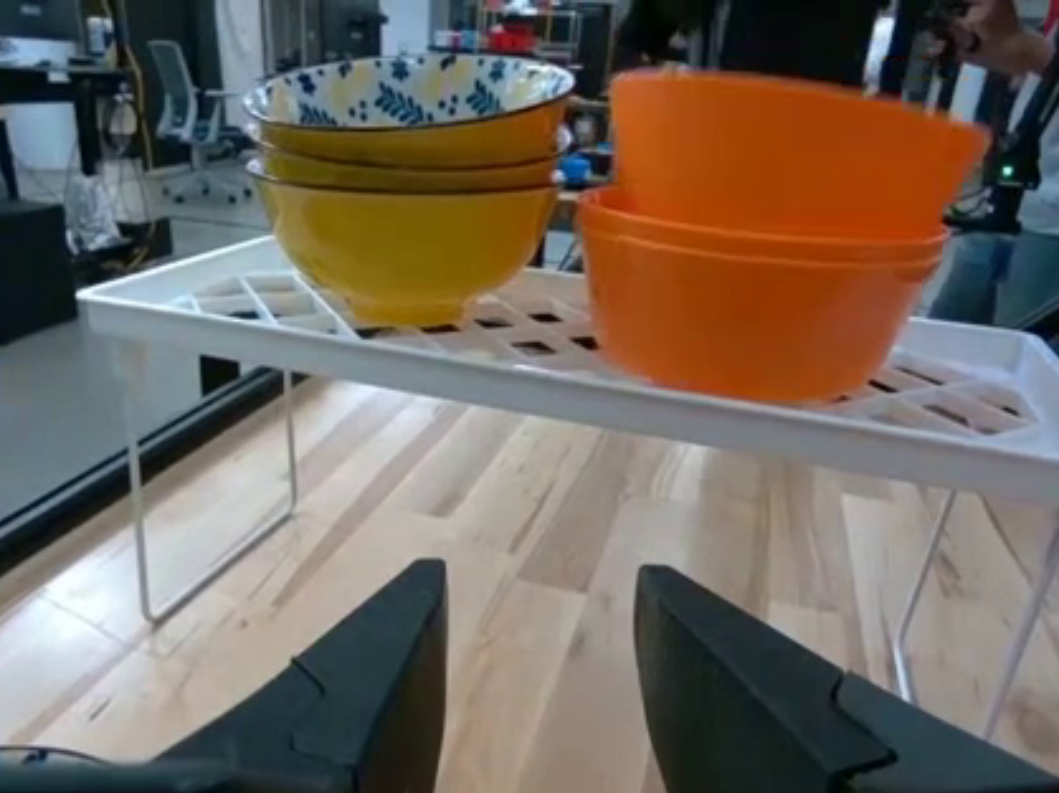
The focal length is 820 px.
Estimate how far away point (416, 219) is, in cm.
27.6
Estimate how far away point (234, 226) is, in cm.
409.4
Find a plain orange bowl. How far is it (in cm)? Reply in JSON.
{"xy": [756, 153], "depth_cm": 22.7}
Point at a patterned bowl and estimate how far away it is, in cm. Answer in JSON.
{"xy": [287, 165], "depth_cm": 27.7}
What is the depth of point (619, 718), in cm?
33.9
